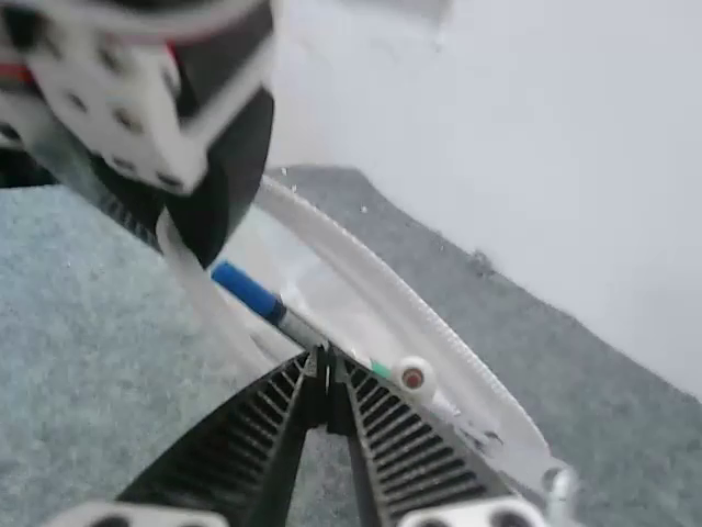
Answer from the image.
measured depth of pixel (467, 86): 52 centimetres
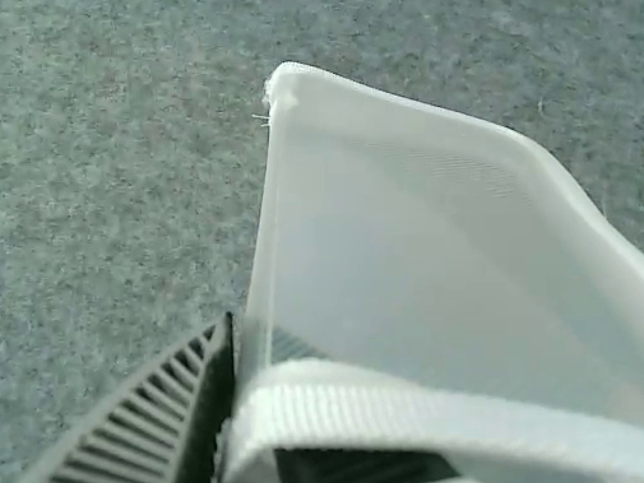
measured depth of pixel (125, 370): 23 centimetres
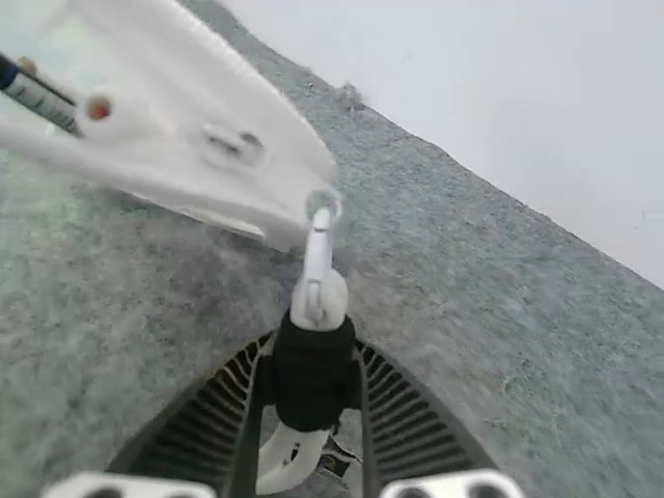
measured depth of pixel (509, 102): 39 centimetres
